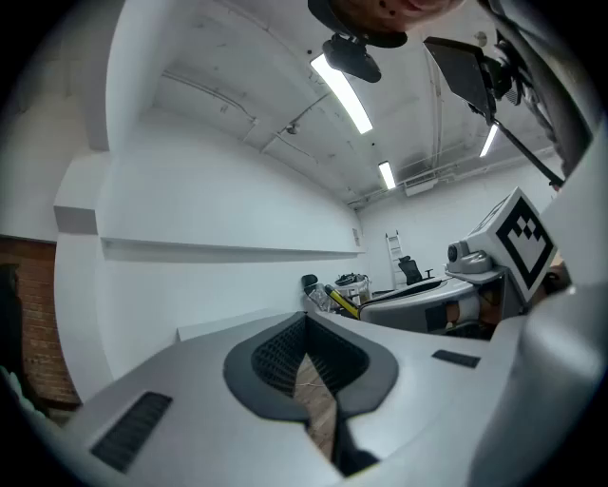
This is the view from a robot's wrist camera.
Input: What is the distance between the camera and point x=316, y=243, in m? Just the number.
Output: 2.580
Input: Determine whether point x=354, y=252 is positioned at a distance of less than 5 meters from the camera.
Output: yes
